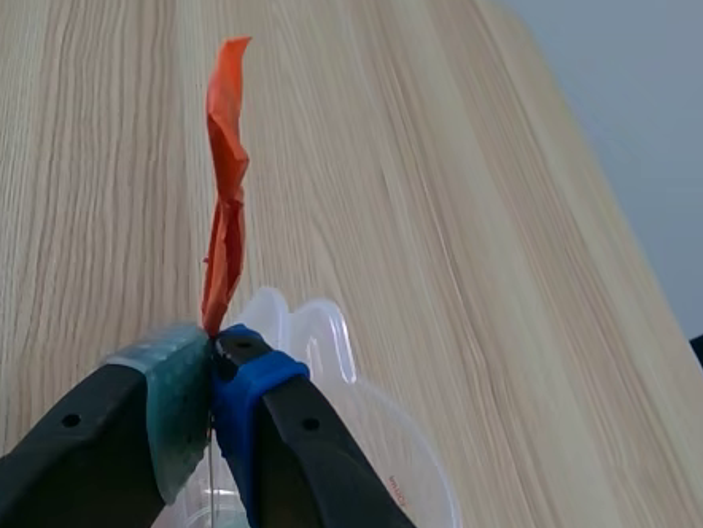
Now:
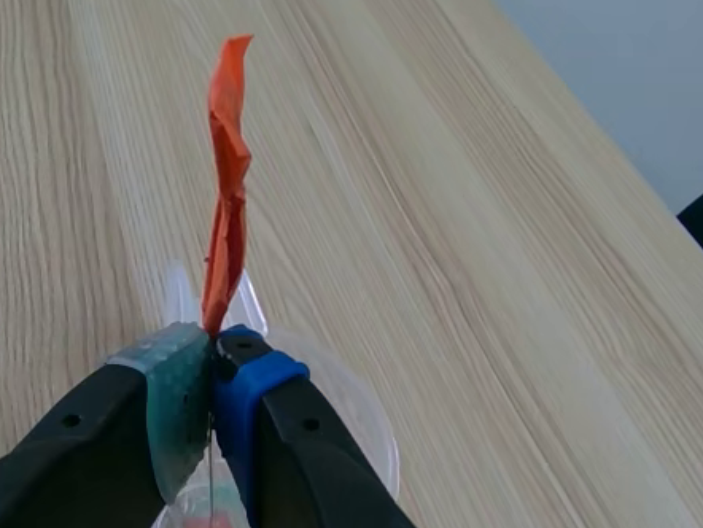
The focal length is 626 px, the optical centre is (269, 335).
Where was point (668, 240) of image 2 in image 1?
[682, 370]
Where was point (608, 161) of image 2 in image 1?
[641, 280]
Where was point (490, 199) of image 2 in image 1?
[533, 289]
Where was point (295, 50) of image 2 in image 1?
[379, 95]
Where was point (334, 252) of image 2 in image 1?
[386, 304]
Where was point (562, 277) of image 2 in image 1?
[586, 382]
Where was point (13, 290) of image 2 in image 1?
[75, 263]
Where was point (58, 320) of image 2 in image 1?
[114, 306]
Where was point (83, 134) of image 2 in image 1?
[169, 123]
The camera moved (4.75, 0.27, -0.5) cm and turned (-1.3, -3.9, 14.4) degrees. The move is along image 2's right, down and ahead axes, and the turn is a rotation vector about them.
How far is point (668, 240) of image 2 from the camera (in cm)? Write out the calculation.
In image 1: (682, 370)
Lens distortion: too large to triangulate
Depth by eye ≈ 43.8 cm
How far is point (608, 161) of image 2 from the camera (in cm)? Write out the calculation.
In image 1: (641, 280)
Lens distortion: small
Without the rotation = (641, 280) rotated by (1.3, 3.9, -14.4) degrees = (673, 162)
Disparity in x = 673 - 608 = 65 px
Pixels from centre = 673 - 269 = 404 px
Depth = (focal length · move right - pixels from centre · move ahead) / disparity = (626 · 4.75 - 404 · (-0.5)) / 65 = (2973.5 - (-202)) / 65 = 3175.5 / 65 = 48.9 cm
